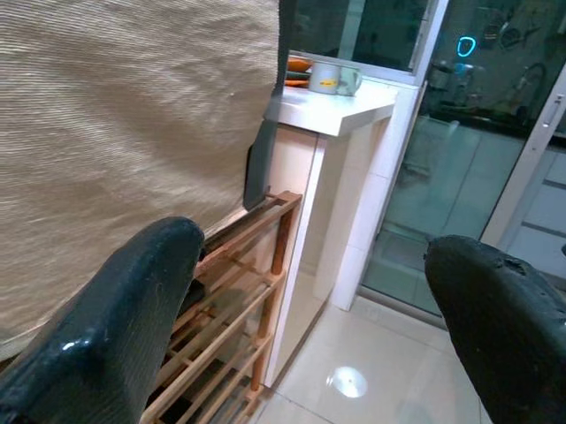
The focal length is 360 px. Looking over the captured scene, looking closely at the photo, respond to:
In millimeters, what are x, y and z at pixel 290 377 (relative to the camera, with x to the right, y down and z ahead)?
(20, 456, 978)

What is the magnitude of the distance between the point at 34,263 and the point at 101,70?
0.142 m

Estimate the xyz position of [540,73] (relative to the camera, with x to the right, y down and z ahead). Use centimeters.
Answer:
(69.9, -37.4, 96.7)

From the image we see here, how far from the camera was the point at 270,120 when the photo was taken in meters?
0.489

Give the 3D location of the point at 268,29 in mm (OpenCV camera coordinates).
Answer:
(-16, -199, 389)

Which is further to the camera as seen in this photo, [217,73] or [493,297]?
[217,73]

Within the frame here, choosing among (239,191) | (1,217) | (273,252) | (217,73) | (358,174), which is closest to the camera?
(1,217)

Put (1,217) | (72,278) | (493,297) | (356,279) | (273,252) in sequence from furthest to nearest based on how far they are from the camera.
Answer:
(356,279) → (273,252) → (72,278) → (1,217) → (493,297)

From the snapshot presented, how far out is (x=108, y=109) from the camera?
0.256 m

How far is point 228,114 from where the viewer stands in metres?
0.379

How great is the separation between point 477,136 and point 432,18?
36.4 cm

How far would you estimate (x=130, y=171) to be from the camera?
0.290 meters

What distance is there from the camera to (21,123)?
8.29 inches

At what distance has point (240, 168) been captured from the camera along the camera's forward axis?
46.3 cm

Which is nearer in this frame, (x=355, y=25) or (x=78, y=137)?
(x=78, y=137)

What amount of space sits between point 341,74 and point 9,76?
2.770 ft

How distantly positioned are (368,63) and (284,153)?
0.566 metres

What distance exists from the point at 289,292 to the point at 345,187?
0.958 ft

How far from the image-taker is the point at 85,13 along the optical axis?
0.220m

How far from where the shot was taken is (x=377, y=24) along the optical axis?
1.024 meters

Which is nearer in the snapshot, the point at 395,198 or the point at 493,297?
the point at 493,297

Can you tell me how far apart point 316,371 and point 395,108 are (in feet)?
2.535

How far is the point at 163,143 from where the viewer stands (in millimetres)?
314
